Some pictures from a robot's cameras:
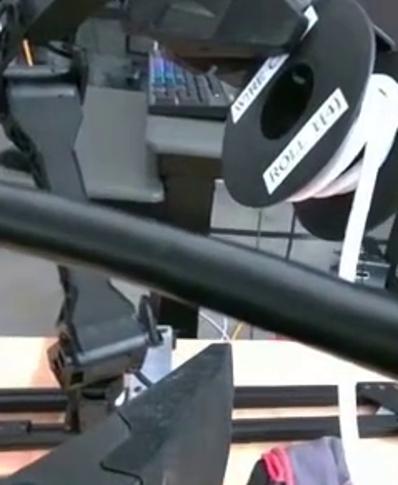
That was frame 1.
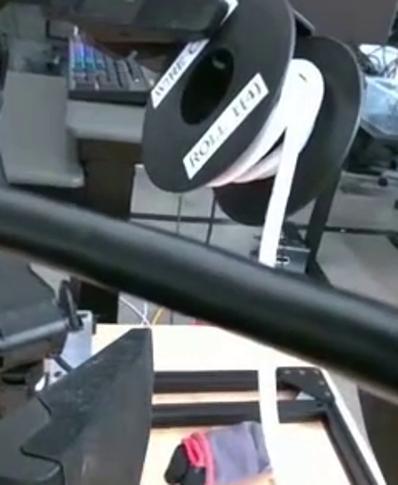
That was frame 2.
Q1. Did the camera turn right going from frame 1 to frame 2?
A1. Yes

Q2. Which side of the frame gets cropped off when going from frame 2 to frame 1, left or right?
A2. Right

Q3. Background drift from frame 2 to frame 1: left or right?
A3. Right

